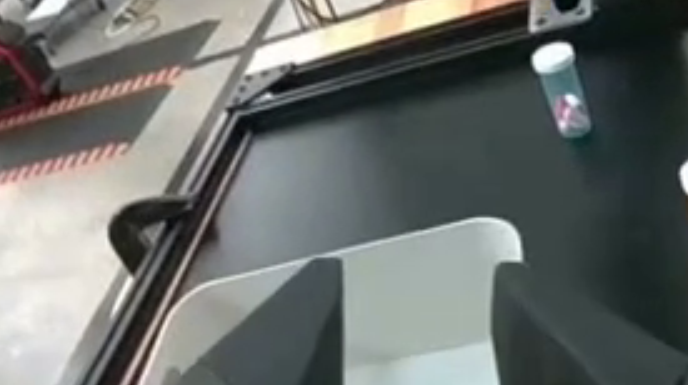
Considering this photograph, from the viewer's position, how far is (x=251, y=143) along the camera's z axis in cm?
74.6

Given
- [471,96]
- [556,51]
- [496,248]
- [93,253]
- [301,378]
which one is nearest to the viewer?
[301,378]

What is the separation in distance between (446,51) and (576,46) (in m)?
0.113

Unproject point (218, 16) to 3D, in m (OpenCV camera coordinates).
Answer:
(-0.555, -0.784, 3.560)

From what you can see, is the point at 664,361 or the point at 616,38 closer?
the point at 664,361

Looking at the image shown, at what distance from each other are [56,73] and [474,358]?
363.4cm

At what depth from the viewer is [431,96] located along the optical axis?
0.681m

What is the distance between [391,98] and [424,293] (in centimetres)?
31.0

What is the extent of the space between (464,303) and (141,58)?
333.4 centimetres

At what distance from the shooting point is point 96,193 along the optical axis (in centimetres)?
272.0

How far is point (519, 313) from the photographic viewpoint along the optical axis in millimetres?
92

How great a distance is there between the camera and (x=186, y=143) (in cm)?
273.0

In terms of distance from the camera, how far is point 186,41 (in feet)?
11.478

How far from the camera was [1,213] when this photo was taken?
2905mm

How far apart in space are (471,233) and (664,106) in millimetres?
225

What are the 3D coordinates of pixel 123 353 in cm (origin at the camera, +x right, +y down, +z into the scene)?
(-15.3, 11.2, 57.0)

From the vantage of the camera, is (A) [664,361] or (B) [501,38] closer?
(A) [664,361]

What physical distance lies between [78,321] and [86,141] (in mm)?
1079

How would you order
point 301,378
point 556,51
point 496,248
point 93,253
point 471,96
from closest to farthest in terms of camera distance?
point 301,378 → point 496,248 → point 556,51 → point 471,96 → point 93,253

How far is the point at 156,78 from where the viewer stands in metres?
3.297

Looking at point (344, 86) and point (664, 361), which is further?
point (344, 86)

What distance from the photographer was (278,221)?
63.1 centimetres

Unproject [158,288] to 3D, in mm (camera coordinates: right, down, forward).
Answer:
(-140, 72, 617)
